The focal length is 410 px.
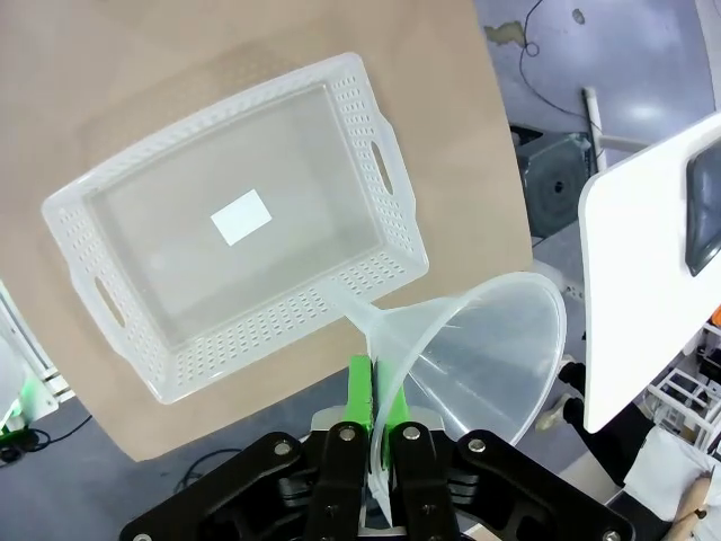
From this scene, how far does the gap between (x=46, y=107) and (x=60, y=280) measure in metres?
0.175

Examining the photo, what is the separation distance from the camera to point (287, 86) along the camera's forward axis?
319 millimetres

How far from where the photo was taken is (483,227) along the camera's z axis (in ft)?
1.620

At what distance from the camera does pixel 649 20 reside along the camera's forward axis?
5.442ft

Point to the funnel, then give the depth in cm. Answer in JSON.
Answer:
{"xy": [484, 351], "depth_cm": 17.9}

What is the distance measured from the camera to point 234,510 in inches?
3.30

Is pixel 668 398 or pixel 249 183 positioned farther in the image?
pixel 668 398

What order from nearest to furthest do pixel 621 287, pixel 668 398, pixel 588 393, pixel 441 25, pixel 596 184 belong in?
pixel 441 25 → pixel 596 184 → pixel 621 287 → pixel 588 393 → pixel 668 398

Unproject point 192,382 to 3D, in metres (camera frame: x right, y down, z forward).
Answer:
(-0.159, 0.099, 0.352)

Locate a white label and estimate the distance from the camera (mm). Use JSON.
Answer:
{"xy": [242, 218], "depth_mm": 392}

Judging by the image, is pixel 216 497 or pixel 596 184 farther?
pixel 596 184

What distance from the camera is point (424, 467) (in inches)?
3.56

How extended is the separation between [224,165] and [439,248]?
0.262 m

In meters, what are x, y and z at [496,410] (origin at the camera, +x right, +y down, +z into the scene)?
(0.061, 0.061, 0.173)

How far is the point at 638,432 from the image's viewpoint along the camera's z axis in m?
1.389

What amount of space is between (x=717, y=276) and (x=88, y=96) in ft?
4.396

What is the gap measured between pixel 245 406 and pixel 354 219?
0.253 metres

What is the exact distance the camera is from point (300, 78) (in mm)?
305

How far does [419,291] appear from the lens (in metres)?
0.490
